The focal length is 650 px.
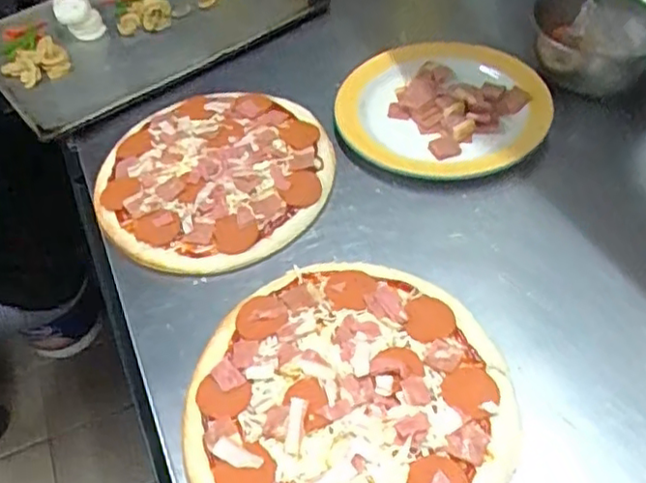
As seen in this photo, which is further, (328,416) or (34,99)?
(34,99)

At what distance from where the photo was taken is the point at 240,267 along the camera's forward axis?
67.0 centimetres

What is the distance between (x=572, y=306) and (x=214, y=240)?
357mm

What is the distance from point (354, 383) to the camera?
1.762 feet

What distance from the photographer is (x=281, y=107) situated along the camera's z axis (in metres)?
0.839

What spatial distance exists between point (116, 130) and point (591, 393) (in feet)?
2.275

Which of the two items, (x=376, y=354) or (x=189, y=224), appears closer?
(x=376, y=354)

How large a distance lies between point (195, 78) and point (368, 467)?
697mm

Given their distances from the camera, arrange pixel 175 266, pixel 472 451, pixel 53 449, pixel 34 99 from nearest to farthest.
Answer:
1. pixel 472 451
2. pixel 175 266
3. pixel 34 99
4. pixel 53 449

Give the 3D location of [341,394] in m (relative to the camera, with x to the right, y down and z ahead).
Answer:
(0.015, 0.124, 0.529)

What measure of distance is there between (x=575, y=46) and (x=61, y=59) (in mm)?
721

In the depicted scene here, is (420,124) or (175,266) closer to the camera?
(175,266)

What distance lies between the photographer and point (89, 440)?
1581mm

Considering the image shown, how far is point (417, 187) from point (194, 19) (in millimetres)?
756

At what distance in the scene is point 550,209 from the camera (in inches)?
28.01

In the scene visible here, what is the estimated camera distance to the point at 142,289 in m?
0.649

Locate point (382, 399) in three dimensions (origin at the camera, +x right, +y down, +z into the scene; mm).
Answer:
(48, 127, 527)

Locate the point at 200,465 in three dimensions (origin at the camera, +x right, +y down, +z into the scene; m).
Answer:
(-0.096, 0.176, 0.515)

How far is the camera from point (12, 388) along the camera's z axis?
1.617m

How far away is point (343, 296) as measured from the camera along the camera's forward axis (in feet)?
1.975

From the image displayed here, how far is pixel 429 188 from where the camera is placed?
0.722 metres

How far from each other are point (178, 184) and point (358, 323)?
27.7 cm

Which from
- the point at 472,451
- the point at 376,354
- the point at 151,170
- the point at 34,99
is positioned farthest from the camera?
the point at 34,99
